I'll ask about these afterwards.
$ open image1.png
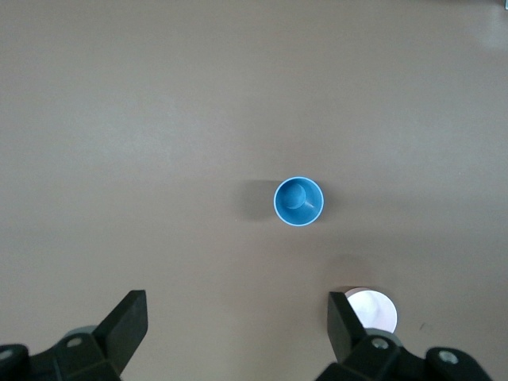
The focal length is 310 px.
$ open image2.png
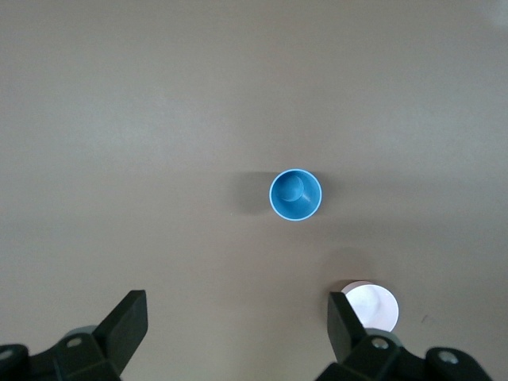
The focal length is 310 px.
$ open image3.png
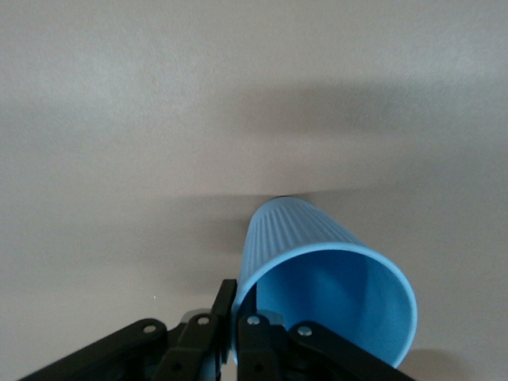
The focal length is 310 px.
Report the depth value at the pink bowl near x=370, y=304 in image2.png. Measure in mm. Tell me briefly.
It's roughly 611 millimetres from the lens.
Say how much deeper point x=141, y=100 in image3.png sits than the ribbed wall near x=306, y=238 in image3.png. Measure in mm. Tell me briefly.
About 72 millimetres.
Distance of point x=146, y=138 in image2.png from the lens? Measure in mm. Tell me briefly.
It's about 587 millimetres away.
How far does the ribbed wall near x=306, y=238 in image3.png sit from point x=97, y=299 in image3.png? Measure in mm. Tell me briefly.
Approximately 206 millimetres.
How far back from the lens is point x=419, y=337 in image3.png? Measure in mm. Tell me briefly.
Point x=419, y=337 in image3.png sits about 270 millimetres away.
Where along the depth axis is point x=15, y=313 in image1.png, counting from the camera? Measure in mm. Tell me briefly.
Around 644 millimetres.
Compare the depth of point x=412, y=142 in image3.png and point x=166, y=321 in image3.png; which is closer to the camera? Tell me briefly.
The closer one is point x=412, y=142 in image3.png.
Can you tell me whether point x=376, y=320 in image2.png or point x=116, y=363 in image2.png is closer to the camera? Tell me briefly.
Point x=116, y=363 in image2.png.
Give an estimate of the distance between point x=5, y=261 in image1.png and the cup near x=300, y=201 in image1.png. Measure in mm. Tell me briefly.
Roughly 622 millimetres.
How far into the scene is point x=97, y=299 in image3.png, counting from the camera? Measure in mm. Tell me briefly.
Roughly 255 millimetres.
